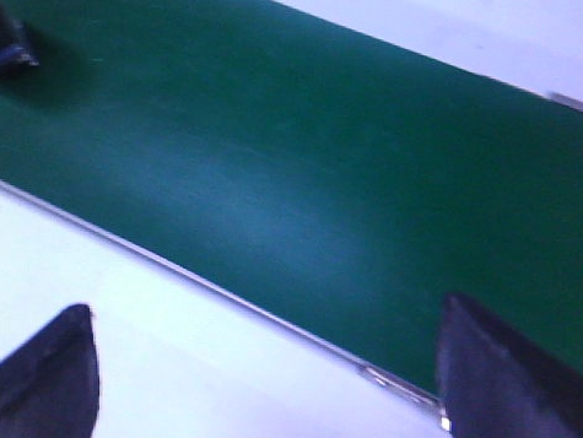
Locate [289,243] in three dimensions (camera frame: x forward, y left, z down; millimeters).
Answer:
(282, 1, 11)

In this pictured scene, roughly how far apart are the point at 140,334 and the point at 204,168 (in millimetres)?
112

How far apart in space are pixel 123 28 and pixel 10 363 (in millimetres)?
260

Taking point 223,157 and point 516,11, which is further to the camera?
point 516,11

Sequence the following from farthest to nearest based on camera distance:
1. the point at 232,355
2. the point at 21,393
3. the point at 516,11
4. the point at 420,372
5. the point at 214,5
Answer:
1. the point at 516,11
2. the point at 232,355
3. the point at 214,5
4. the point at 420,372
5. the point at 21,393

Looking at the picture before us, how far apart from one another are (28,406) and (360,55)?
253 mm

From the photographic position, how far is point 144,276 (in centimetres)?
35.2

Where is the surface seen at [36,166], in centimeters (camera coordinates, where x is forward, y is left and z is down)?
(29.7, 12.8, -2.6)

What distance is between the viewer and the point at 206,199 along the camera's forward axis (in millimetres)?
289

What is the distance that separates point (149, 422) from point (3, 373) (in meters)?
0.262

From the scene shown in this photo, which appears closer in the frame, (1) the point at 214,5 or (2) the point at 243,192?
(2) the point at 243,192

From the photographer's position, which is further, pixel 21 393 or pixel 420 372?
pixel 420 372

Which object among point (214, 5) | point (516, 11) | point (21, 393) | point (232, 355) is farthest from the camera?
point (516, 11)

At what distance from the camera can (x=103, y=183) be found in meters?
0.293

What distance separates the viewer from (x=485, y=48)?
0.378 metres

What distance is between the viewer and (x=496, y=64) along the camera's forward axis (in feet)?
1.230

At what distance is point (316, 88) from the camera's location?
0.300m

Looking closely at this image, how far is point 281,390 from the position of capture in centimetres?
33.4

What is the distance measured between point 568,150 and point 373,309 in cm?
11.8

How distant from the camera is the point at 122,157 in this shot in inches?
11.64

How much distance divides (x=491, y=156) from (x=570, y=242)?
5.0 centimetres

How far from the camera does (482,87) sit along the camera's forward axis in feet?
0.972

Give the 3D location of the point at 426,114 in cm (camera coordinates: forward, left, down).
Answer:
(29.4, -6.5, -5.1)
